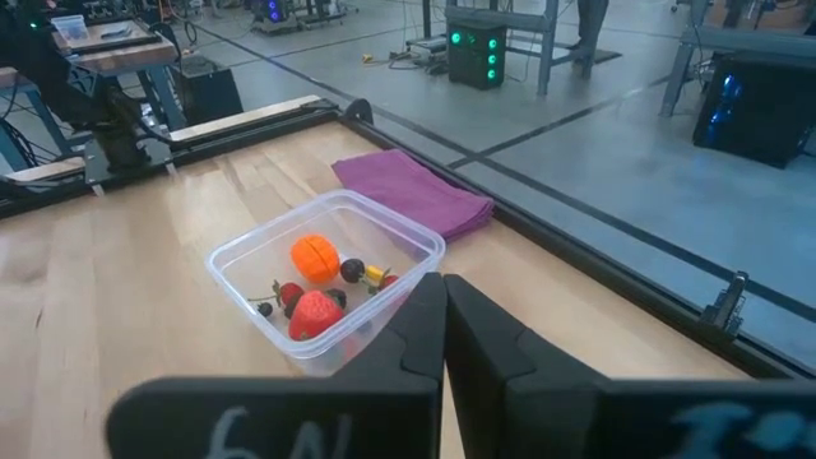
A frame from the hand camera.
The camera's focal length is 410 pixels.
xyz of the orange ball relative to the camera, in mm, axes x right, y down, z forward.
-90, 33, 410
